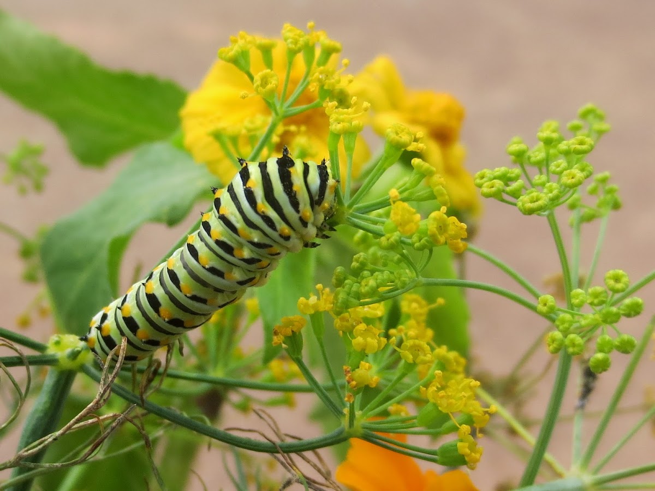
The green leaf at x=112, y=227 has a depth from the camera of 17.2 centimeters.
The z-distance from the camera to the flower stem at x=224, y=434 is 11.9 centimeters.
In this photo, of the spot at x=376, y=217 and the spot at x=76, y=98, the one closer to the camera is the spot at x=376, y=217.
The scene depth at the spot at x=451, y=108 is 19.0 centimeters.
The spot at x=269, y=189 lies at roughly 11.4 centimeters from the camera.
